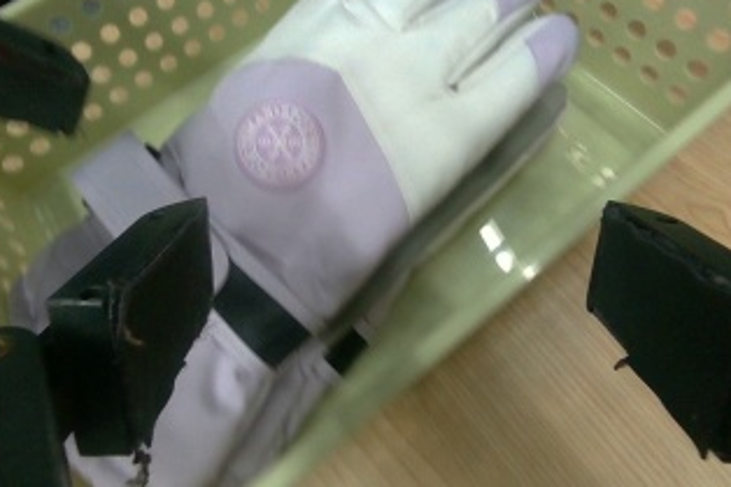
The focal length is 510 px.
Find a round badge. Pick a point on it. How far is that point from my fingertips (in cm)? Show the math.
Where the fingertips would meet: at (390, 245), depth ≈ 11.2 cm
Round badge: at (278, 136), depth ≈ 16.7 cm
Forward = object depth - fingertip depth = 16.7 - 11.2 = 5.5 cm
Right of the fingertips ≈ -3.2 cm
Down from the fingertips ≈ -3.2 cm
Straight-line distance = √(forward² + right² + down²) = √(5.5² + (-3.2)² + (-3.2)²) = 7.1 cm
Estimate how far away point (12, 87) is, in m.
0.119
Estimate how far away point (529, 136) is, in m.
0.187
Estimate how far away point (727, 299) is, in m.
0.068
